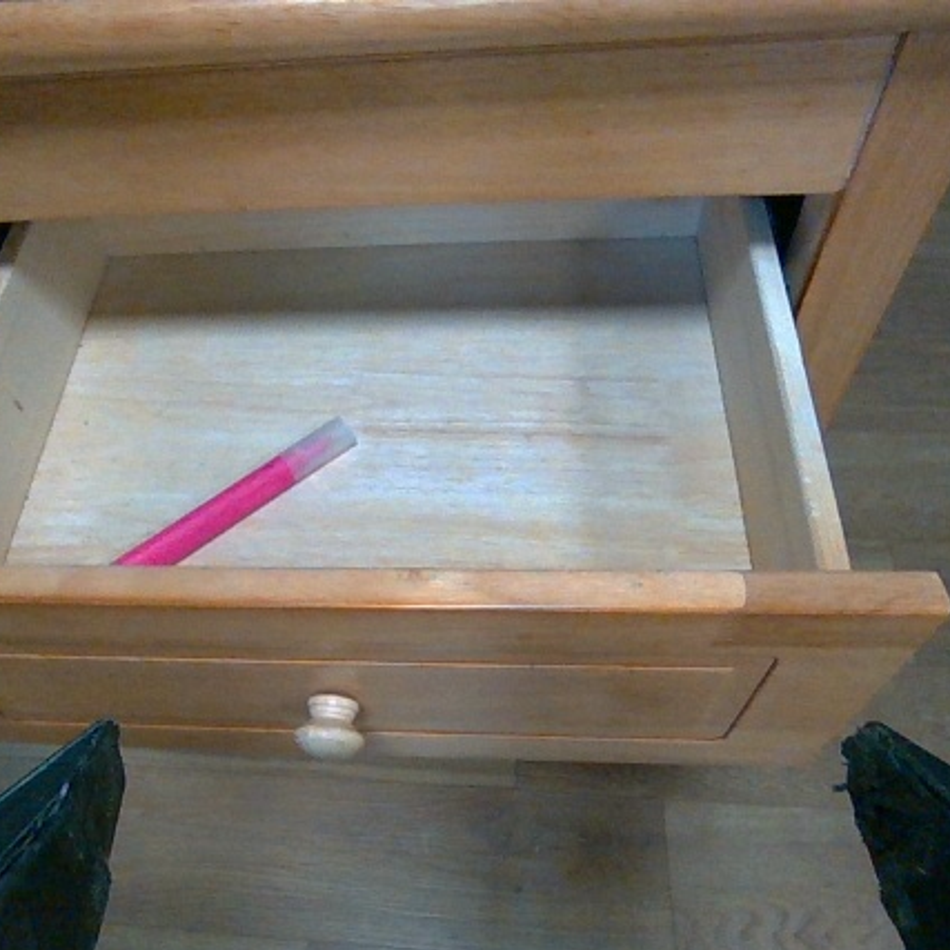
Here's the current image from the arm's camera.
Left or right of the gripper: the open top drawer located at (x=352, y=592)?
left
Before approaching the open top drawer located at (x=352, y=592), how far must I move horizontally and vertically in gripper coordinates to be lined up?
2.1 centimeters to the left, 7.4 centimeters down
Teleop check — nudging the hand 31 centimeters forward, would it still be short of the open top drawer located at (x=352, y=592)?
no
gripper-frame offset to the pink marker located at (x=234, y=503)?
8.2 centimeters to the left, 11.5 centimeters down, 28.0 centimeters forward
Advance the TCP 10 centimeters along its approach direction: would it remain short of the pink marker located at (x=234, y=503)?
yes
